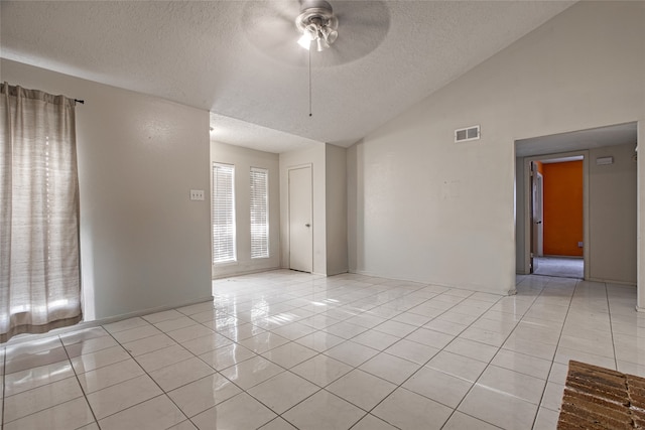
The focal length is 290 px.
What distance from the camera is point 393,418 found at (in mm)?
1684

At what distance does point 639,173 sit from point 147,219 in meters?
6.00

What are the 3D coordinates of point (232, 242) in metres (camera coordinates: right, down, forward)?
(-1.85, 0.56, 5.93)

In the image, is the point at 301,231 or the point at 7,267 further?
the point at 301,231

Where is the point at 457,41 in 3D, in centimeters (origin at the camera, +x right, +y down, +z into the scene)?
(176, -227, 378)

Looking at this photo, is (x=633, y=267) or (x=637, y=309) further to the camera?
(x=633, y=267)

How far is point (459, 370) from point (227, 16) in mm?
3708

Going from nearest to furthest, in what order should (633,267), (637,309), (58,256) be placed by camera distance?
(58,256) < (637,309) < (633,267)

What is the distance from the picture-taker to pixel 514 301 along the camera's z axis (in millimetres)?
3957

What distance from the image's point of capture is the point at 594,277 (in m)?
5.09

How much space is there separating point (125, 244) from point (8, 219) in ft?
3.21

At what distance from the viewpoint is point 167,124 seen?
3719mm

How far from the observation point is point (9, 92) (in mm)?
2619

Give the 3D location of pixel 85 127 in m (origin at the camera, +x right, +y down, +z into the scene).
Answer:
(-2.55, -0.94, 3.11)

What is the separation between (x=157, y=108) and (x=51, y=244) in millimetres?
1904

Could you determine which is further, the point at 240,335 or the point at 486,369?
the point at 240,335

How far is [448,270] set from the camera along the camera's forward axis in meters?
4.77

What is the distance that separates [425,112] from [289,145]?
2672 mm

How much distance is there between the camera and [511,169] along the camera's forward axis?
4.19m

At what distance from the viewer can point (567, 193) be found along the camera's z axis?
316 inches

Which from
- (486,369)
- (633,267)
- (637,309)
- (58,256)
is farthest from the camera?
(633,267)

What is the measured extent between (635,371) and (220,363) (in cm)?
316

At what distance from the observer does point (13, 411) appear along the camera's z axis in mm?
1785
